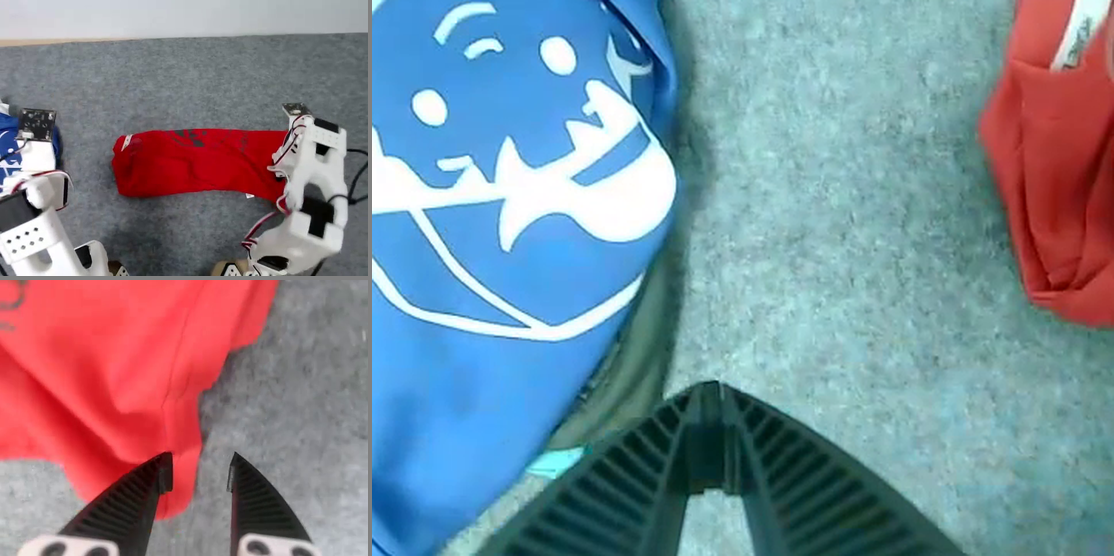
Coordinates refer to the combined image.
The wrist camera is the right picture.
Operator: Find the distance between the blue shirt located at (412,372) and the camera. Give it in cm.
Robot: 23cm
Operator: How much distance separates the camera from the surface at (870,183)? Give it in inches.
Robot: 10in
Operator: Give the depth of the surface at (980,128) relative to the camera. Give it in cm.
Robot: 24cm
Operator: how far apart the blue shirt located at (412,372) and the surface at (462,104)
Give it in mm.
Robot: 89mm
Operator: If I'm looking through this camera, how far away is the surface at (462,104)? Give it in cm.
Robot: 23cm
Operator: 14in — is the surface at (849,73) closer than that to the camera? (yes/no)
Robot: Yes
